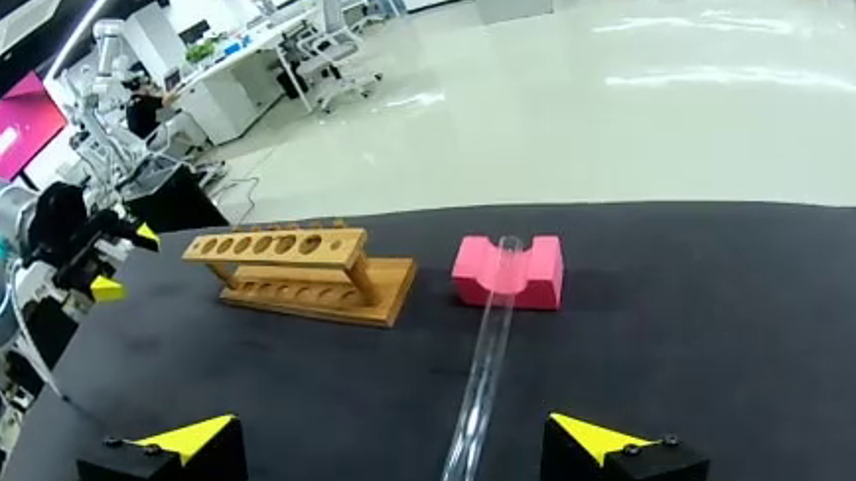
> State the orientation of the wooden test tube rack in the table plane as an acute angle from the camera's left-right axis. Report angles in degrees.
about 15 deg
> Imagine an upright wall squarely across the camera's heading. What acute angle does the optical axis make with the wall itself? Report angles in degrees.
about 50 deg
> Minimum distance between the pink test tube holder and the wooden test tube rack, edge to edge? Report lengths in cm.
about 5.5 centimetres
